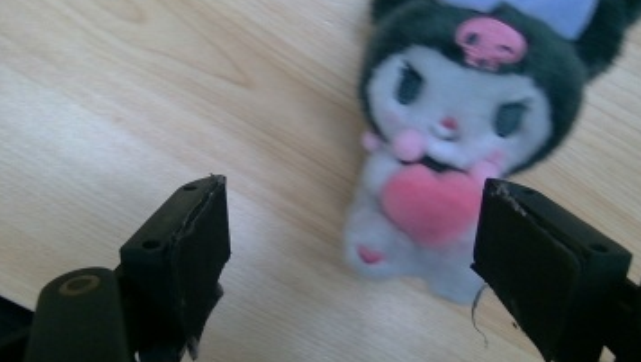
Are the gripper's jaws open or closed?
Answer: Open
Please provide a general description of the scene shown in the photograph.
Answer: A soft character toy with a dark hood and a pale face lies on a light wood-grain surface, holding a pink heart. A pink skull emblem decorates the hood. Two black gripper jaws extend into the view from the lower left and lower right.
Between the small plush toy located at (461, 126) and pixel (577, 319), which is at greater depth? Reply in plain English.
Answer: For the small plush toy located at (461, 126) versus pixel (577, 319), the deeper object is the small plush toy located at (461, 126).
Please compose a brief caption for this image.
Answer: Plush toy with a pink heart before a gripper
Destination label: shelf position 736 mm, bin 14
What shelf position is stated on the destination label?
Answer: 736 mm
